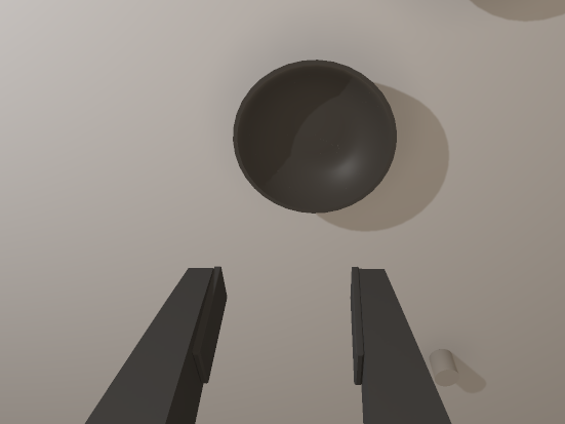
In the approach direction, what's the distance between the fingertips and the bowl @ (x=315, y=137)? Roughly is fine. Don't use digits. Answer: Twenty-four centimetres.
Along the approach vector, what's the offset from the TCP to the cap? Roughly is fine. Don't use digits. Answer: Nineteen centimetres.
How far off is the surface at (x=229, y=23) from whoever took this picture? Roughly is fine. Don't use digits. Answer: Thirty-two centimetres.
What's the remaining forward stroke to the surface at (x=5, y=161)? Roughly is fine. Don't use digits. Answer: Twenty-three centimetres.
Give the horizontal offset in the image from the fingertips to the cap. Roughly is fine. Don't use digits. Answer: Twelve centimetres to the right.
